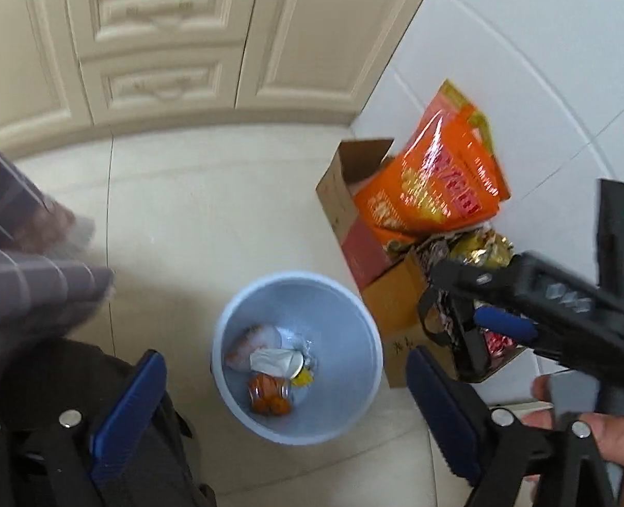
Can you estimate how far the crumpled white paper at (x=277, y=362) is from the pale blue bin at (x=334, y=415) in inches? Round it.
7
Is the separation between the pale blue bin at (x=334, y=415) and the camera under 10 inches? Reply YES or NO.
NO.
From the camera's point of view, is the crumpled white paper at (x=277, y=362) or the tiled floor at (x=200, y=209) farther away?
tiled floor
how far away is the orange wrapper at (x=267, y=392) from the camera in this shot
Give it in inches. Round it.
23
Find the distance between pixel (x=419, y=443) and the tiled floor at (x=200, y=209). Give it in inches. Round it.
32
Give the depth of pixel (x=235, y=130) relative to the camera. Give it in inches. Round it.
35
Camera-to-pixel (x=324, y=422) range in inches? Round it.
17
